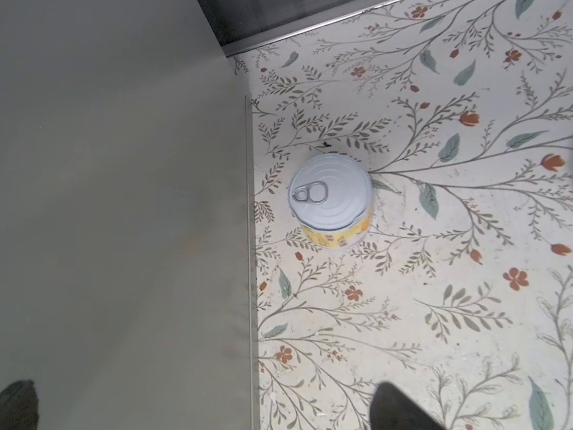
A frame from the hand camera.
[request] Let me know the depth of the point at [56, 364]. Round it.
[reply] That's 5 in.
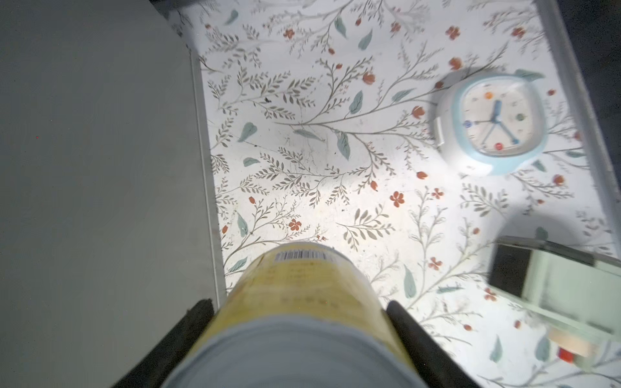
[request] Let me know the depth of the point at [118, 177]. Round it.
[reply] That's 6 in.
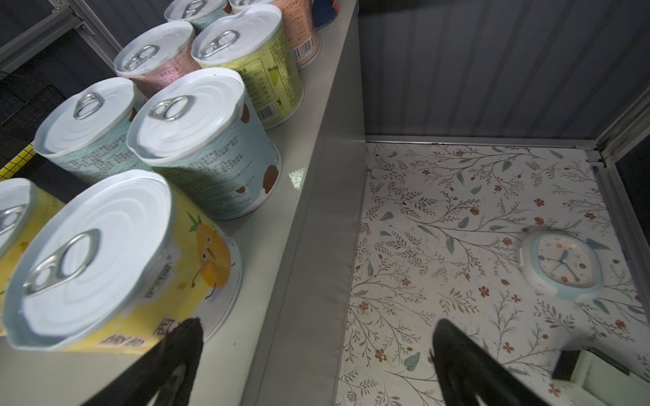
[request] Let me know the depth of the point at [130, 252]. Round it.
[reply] That's 4 in.
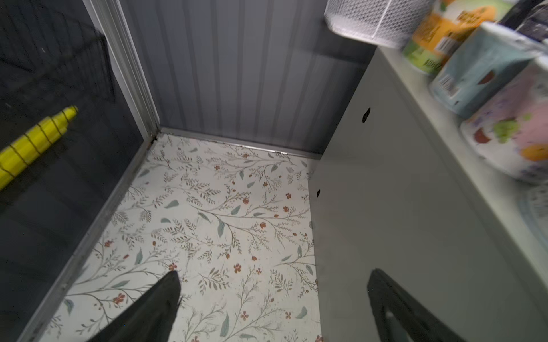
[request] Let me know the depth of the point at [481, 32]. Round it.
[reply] That's 7 in.
